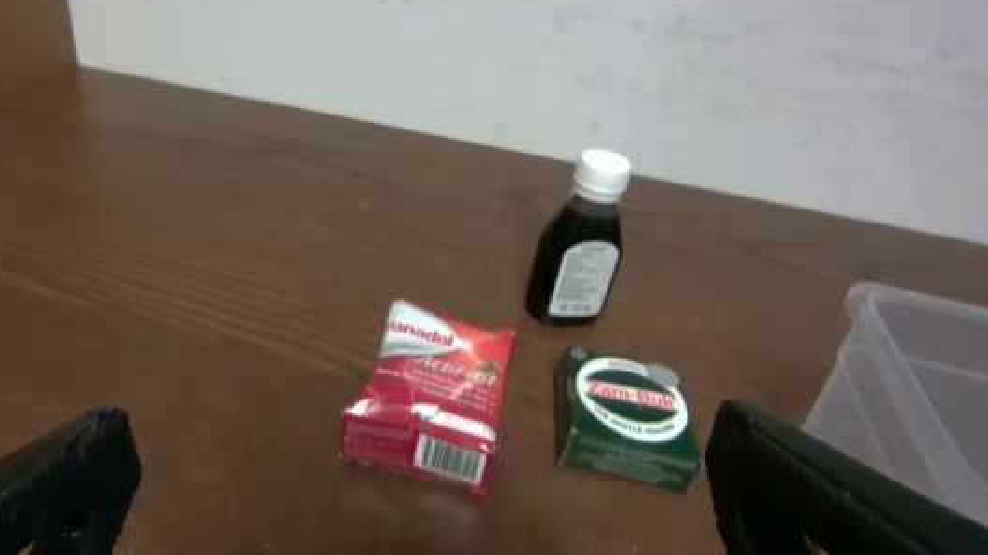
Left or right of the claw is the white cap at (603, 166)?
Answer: I'd say right.
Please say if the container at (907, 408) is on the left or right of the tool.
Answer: Should be right.
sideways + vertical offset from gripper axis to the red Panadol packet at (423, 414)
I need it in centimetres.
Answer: The gripper should go 0.7 cm to the right and 12.2 cm down.
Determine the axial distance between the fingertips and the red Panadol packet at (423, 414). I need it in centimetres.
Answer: It's 13.2 cm.
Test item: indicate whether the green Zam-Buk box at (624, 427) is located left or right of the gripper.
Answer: Easy: right.
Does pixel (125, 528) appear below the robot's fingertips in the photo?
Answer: Yes.
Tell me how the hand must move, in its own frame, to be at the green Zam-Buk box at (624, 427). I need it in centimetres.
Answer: Measured from the fingertips in the tool frame, the green Zam-Buk box at (624, 427) lies 10.3 cm to the right, 14.2 cm down and 14.3 cm forward.
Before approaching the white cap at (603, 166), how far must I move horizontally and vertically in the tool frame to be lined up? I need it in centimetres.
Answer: Aligning the claw with the white cap at (603, 166) in the gripper's frame takes 10.8 cm to the right and 4.9 cm down.
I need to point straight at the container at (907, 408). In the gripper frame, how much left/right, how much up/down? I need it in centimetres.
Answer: To line the gripper up with the container at (907, 408) in its own frame, it should move 18.1 cm to the right and 8.4 cm down.
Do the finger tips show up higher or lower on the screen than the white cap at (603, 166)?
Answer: The finger tips are lower in the picture.
